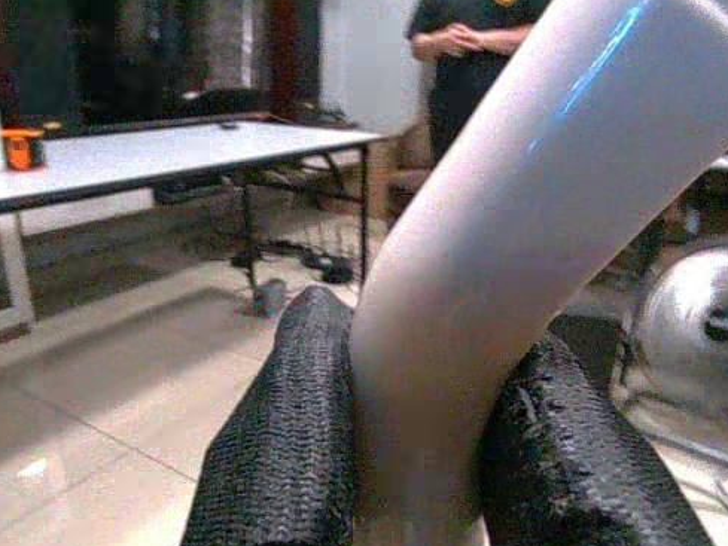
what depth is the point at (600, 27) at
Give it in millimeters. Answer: Roughly 63 mm.
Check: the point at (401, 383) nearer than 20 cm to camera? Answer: Yes.
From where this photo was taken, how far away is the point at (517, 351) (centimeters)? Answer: Roughly 7.1 cm.
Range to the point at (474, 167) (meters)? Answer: Roughly 0.069 m.
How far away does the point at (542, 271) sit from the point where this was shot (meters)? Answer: Roughly 0.067 m.
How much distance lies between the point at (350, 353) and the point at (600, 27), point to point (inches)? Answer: Roughly 1.9 in.
